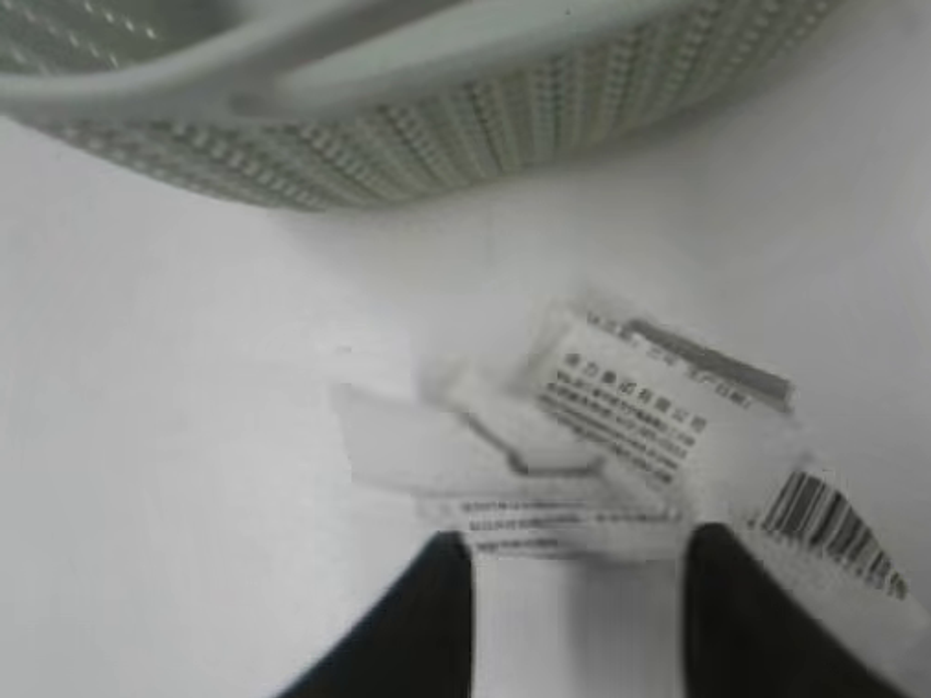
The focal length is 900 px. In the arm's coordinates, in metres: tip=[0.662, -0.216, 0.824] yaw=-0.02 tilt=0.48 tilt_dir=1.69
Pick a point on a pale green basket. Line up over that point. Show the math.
Pale green basket: pixel (295, 102)
Where the gripper would land: (594, 555)
Gap right in the image ≈ -0.030 m
Gap up in the image ≈ 0.060 m
Image right, in the arm's axes = (cos(yaw), sin(yaw)) = (cos(-0.02), sin(-0.02)) = (1.000, -0.020)
Image up, in the arm's axes = (-sin(yaw), cos(yaw)) = (0.020, 1.000)
Move = gap right × image right + gap up × image up = -0.030 × (1.000, -0.020) + 0.060 × (0.020, 1.000) = (-0.029, 0.061) m
Target = tip + move = (0.662, -0.216) + (-0.029, 0.061) = (0.633, -0.155) m
Length of the move = √((-0.029)² + 0.061²) = 0.068 m
Lined up before the move (within 0.02 m)? 0.068 ≥ 0.02, so no
